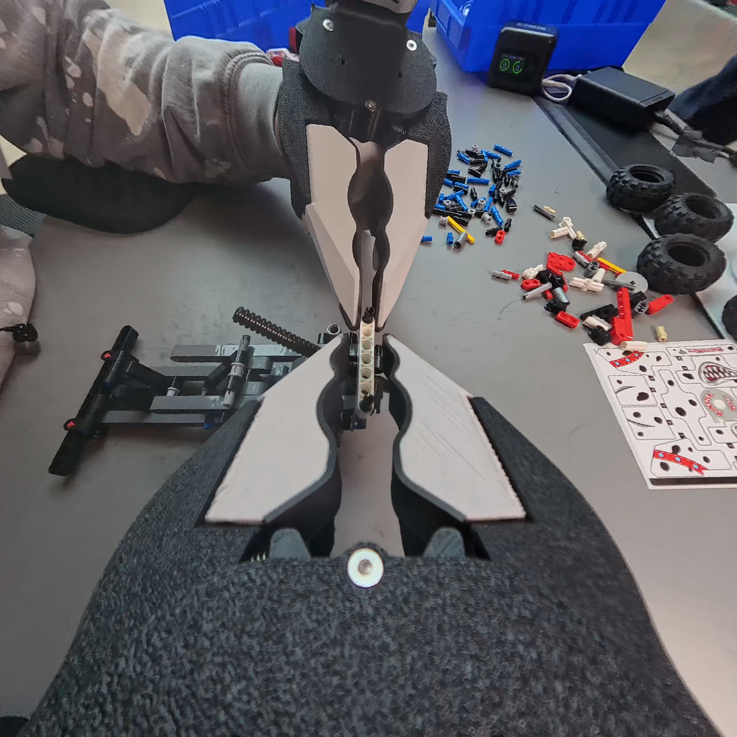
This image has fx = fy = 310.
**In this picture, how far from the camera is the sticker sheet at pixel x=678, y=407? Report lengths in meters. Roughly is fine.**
0.22 m, roughly.

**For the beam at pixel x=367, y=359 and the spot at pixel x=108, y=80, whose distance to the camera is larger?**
I think the spot at pixel x=108, y=80.

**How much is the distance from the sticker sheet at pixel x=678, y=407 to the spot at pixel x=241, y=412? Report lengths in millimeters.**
About 284 mm, straight-line.

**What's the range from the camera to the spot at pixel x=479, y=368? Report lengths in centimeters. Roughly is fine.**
That's 23 cm.

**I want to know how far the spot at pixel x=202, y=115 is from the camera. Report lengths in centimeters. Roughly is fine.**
Looks like 24 cm.

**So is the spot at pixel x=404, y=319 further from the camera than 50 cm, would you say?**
Nope.

